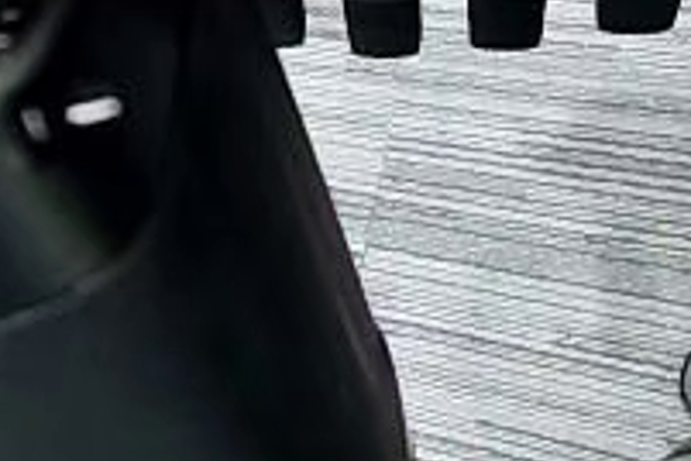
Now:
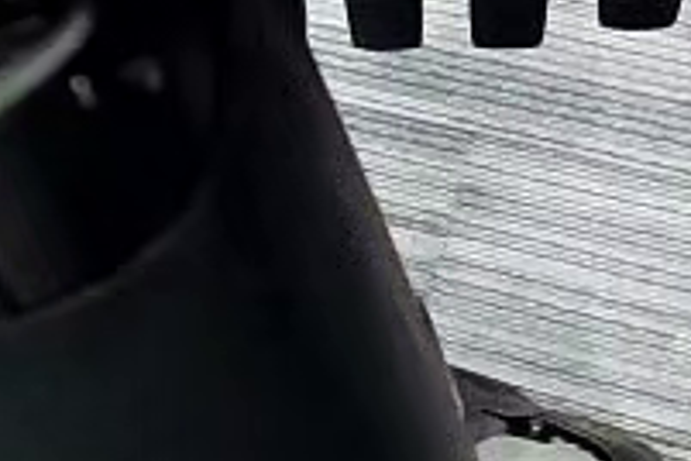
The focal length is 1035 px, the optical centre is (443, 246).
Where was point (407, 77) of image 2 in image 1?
out of view
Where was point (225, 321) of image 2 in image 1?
on the gripper
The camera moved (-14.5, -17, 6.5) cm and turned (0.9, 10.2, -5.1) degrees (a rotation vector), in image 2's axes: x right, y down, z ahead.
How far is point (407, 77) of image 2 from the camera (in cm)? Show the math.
Same point in image 1: out of view, so can't triangulate
Depth by eye ≈ 66.3 cm
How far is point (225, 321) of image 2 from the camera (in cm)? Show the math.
Same point in image 1: it moves with the camera, so can't triangulate
Depth by eye ≈ 6.3 cm
